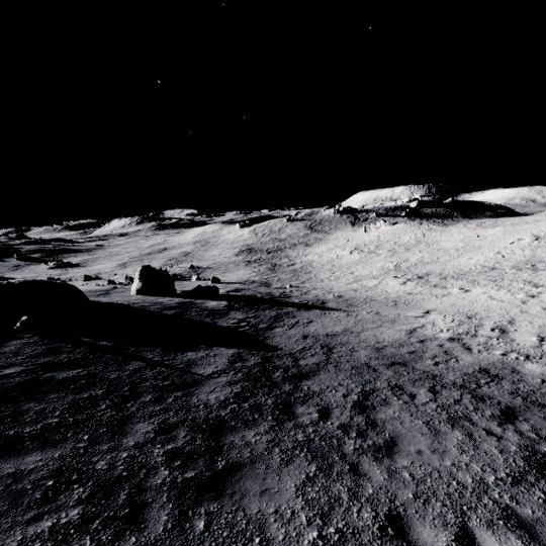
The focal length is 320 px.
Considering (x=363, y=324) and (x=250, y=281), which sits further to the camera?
(x=250, y=281)

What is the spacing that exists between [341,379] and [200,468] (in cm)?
627

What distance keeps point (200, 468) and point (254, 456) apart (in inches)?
45.2

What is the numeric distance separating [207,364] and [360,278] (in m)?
35.2

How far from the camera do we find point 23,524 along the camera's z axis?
4.34 meters

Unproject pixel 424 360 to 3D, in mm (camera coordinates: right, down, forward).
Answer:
(6157, 3622, 13451)

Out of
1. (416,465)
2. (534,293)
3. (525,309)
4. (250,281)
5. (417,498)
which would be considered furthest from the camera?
(250,281)

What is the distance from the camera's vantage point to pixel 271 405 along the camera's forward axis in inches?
349

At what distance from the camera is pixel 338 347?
48.0ft

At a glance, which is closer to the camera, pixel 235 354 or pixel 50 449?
pixel 50 449

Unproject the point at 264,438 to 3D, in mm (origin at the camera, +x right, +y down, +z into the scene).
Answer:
(-212, 3806, 7299)

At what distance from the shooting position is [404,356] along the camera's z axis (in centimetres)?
1383

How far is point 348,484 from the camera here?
6.09 m

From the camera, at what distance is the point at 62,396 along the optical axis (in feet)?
26.0

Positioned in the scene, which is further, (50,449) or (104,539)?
(50,449)

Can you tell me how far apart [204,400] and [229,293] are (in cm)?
2122

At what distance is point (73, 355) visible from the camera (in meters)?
10.6

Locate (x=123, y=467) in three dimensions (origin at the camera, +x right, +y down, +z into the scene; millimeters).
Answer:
(-2770, 3615, 5758)

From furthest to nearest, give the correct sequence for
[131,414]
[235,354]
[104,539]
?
[235,354] > [131,414] > [104,539]

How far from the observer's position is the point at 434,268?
42.4m

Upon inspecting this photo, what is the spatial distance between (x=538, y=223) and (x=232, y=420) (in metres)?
58.6

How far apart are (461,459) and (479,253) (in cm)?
4407

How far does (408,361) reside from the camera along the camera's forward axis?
13.2m
